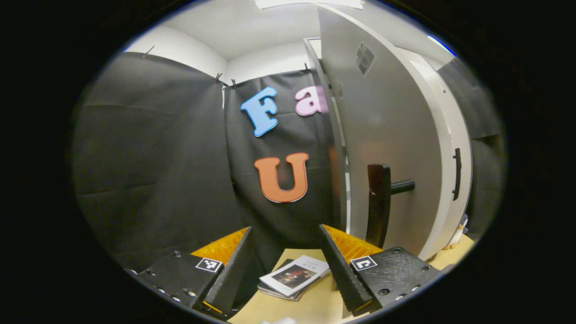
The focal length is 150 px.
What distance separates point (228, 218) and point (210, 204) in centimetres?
16.3

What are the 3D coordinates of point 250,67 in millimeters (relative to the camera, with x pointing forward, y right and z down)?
(1253, -412, -1243)

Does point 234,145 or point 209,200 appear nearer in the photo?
point 209,200

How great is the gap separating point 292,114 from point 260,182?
0.505 m

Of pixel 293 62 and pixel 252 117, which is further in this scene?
pixel 293 62

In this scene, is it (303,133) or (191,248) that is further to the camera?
(303,133)

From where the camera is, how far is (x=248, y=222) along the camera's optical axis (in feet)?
2.857

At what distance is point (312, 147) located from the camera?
0.808m

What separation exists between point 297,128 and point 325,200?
0.504m

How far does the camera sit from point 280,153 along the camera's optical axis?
84.5 centimetres

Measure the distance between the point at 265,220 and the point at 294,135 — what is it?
63.4 centimetres

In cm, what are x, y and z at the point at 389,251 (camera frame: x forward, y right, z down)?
(6.0, 6.9, 6.7)

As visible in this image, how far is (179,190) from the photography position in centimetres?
49.2

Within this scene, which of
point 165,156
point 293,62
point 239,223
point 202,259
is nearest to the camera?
point 202,259

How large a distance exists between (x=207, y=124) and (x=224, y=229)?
67.9 centimetres

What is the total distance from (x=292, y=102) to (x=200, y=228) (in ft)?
3.112

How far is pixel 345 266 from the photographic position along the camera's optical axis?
0.210 feet

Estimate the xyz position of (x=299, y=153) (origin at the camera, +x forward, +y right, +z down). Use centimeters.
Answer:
(81.9, 6.8, -6.7)

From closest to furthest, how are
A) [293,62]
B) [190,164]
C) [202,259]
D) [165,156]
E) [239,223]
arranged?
[202,259] → [165,156] → [190,164] → [239,223] → [293,62]

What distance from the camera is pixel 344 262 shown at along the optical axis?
2.75 inches

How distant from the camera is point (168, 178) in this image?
0.451m

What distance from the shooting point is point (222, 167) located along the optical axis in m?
0.772

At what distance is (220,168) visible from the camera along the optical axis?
0.760m
